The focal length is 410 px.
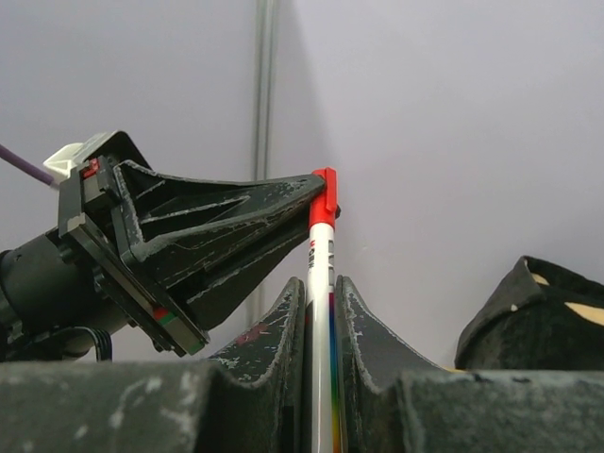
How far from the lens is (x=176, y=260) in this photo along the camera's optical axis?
16.8cm

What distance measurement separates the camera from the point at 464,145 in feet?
2.254

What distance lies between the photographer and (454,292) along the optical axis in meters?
0.725

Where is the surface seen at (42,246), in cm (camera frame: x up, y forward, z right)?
(-0.9, 18.9, -11.5)

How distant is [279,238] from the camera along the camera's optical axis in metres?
0.187

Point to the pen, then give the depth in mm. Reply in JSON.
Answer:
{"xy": [319, 275], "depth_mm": 144}

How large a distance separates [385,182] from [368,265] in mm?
170

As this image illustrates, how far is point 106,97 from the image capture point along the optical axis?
631 mm

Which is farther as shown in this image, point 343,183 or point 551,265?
point 343,183

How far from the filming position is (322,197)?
0.181 metres

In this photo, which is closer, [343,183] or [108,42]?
[108,42]

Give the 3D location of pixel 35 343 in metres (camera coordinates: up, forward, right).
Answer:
(-0.051, 0.186, -0.116)

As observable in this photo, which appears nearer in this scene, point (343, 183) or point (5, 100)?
point (5, 100)

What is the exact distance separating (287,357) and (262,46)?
0.883 m

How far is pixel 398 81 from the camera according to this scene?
737 mm

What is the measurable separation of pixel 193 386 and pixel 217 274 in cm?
15.5

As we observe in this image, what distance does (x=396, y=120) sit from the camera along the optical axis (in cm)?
74.8

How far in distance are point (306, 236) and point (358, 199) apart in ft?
2.079
